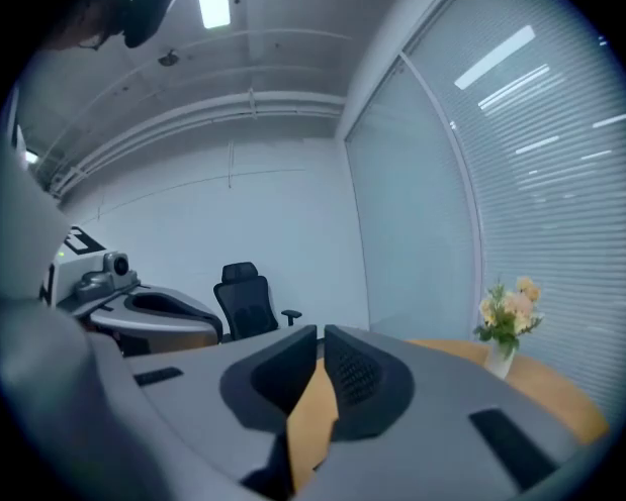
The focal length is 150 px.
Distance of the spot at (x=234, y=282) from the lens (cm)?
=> I'd say 136.9 centimetres.
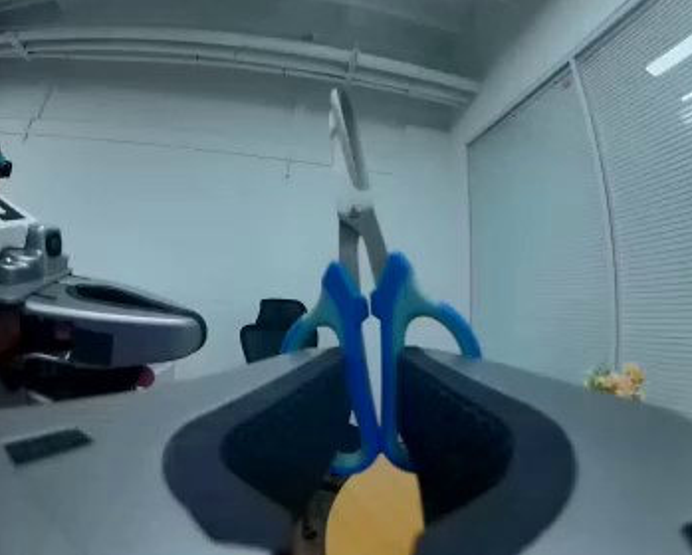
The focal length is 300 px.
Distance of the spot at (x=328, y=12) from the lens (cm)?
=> I'd say 191.2 centimetres.
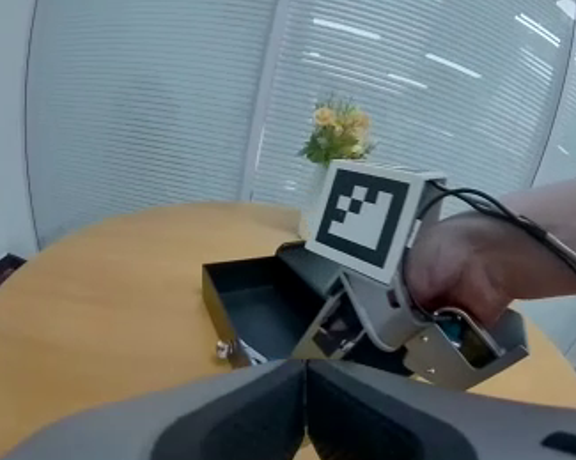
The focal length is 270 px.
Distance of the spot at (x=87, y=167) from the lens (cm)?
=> I'd say 95.2 centimetres.
